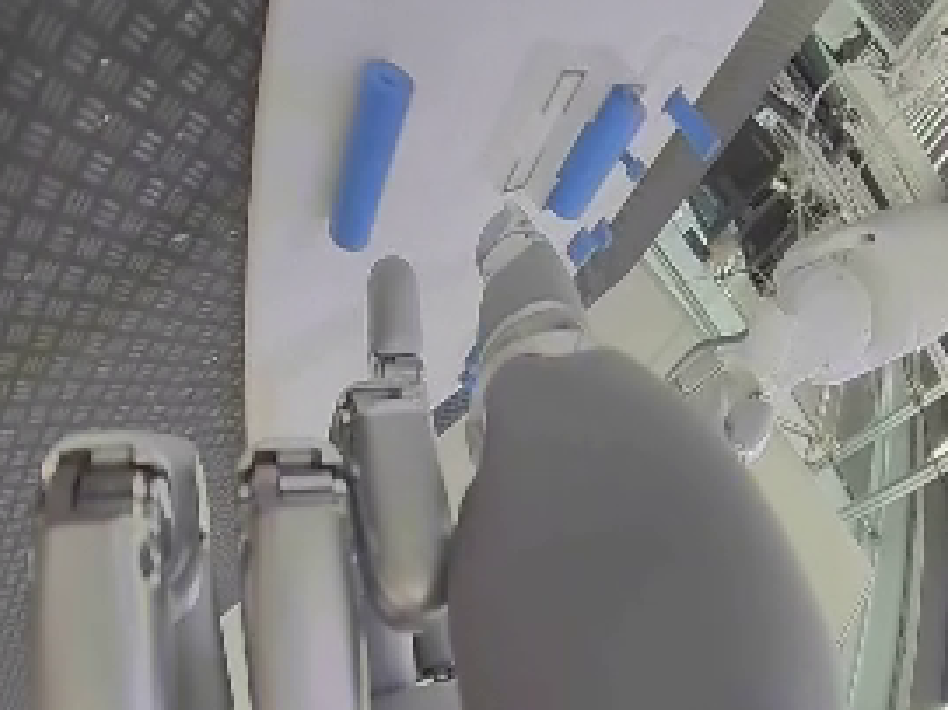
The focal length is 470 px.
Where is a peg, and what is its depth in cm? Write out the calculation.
Position in the image: (369, 148)
Endpoints: (350, 251), (390, 63)
Span in the image = √((390 - 350)² + (251 - 63)²) = 192 px
Real span ≈ 5.1 cm
Depth = focal length · real span / span in the image = 470 · 5.1 / 192 = 12.5 cm
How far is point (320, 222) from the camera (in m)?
0.155
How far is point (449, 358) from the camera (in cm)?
37.7
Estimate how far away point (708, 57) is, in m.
0.300
